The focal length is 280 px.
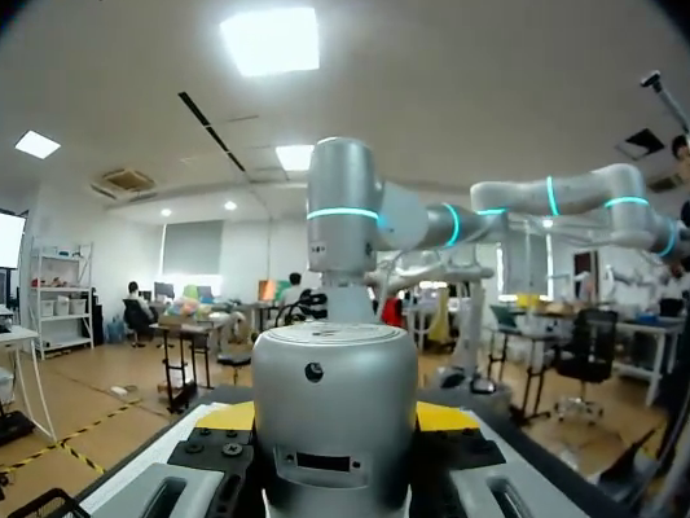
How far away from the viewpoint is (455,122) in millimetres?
2313

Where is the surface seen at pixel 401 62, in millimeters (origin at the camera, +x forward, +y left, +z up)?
(1625, -418, 1471)

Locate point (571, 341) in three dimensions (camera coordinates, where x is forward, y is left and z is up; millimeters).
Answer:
(1747, -2035, -665)

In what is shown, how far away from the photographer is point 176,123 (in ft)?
7.00

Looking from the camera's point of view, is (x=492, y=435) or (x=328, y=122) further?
(x=328, y=122)

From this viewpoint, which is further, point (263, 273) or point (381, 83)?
point (263, 273)

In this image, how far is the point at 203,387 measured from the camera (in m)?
2.23

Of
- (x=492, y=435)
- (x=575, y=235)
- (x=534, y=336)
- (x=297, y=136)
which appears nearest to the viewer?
(x=492, y=435)

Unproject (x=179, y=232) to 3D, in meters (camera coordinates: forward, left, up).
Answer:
(4.734, 3.273, 0.602)

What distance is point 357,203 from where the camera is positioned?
354 mm

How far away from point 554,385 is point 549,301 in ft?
6.16

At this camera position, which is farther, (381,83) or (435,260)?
(381,83)

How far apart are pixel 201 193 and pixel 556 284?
21.058 ft

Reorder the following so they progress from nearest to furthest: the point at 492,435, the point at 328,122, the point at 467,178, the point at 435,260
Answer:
the point at 492,435 → the point at 435,260 → the point at 328,122 → the point at 467,178

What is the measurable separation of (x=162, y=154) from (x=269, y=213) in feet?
8.16

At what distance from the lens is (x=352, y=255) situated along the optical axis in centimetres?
34.9

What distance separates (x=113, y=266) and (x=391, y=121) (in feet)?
16.64

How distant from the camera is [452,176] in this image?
11.717ft

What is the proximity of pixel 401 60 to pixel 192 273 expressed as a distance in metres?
4.84

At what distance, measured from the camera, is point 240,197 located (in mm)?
4137

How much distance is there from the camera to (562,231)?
400.1 cm

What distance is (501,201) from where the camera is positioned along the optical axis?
2.033ft

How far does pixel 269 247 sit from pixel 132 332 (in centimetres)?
320.6
